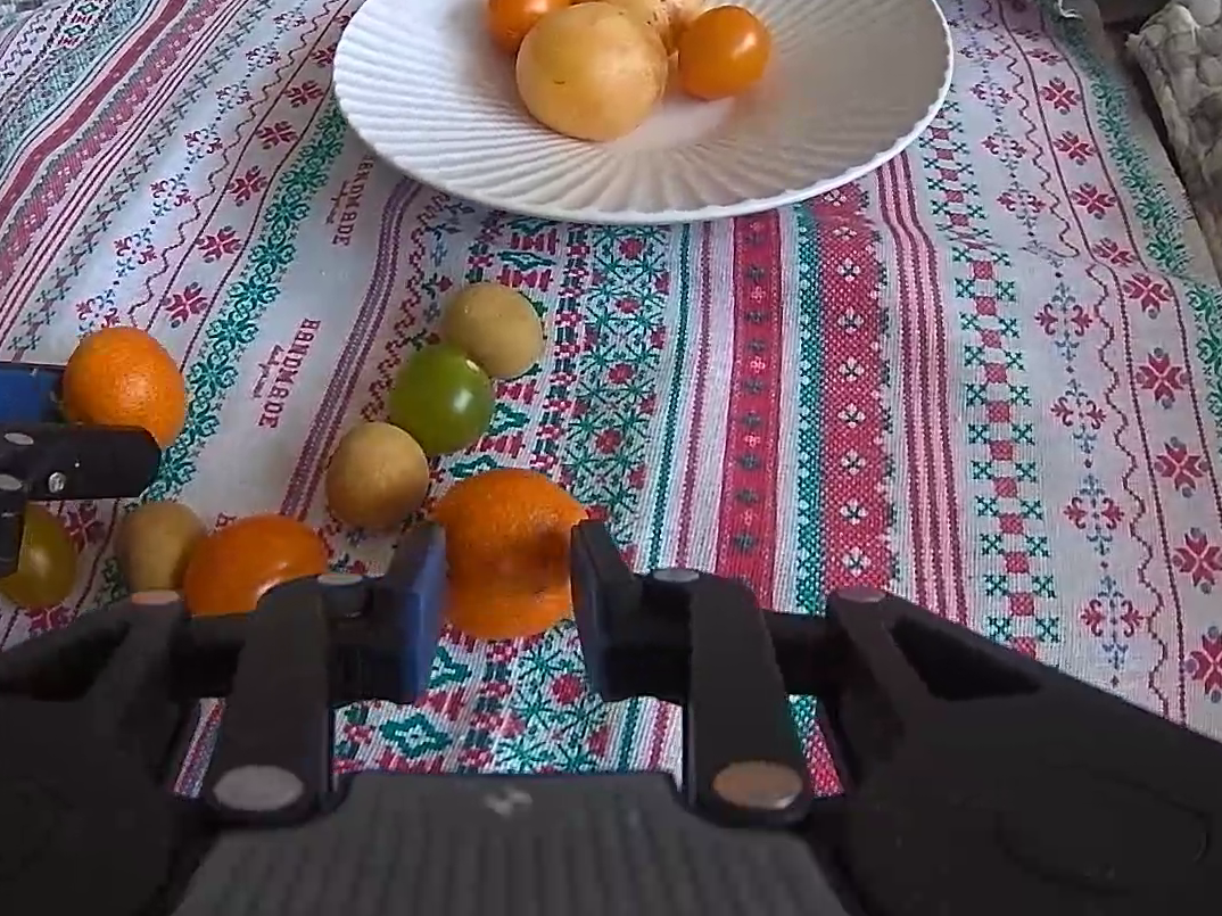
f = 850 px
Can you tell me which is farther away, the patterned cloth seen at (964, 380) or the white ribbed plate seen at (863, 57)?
white ribbed plate
